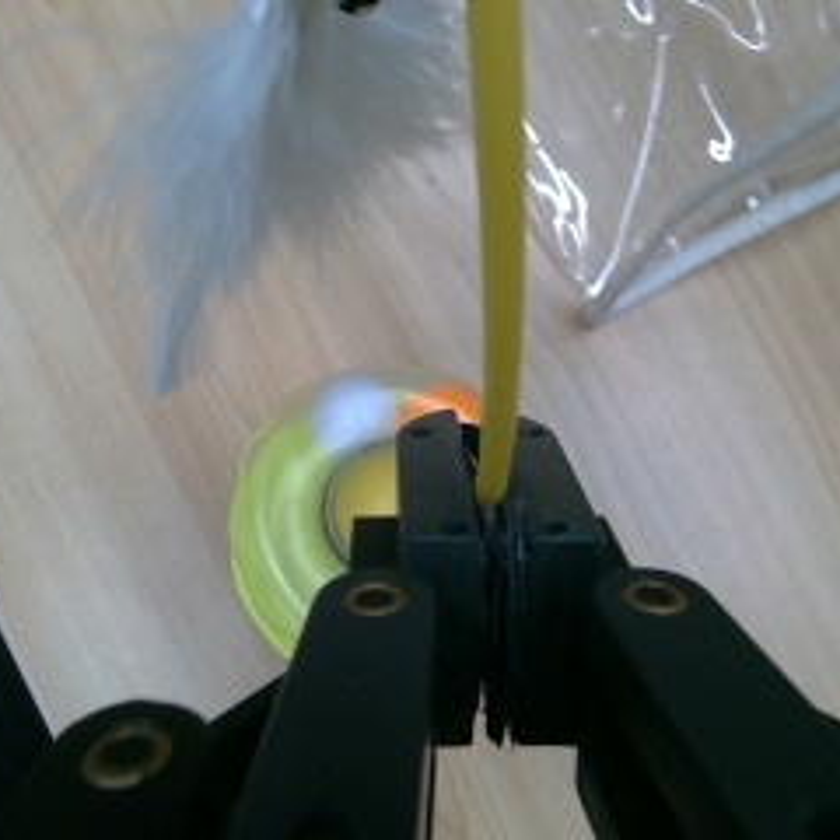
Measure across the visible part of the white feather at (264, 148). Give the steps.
True size: about 10.0 cm
Opposite edges: (180, 54), (337, 229)
Apparent size = sqrt((337 - 180)^2 + (229 - 54)^2) = 235 px
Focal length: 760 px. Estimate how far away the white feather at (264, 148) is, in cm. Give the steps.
Depth = focal length * true size / apparent size = 760 * 10.0 / 235 = 32.3 cm
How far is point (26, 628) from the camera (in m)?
0.287
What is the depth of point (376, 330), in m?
0.317
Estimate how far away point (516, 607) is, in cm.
8.1
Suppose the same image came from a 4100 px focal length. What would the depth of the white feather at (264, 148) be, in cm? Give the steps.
Depth = focal length * true size / apparent size = 4100 * 10.0 / 235 = 174.5 cm
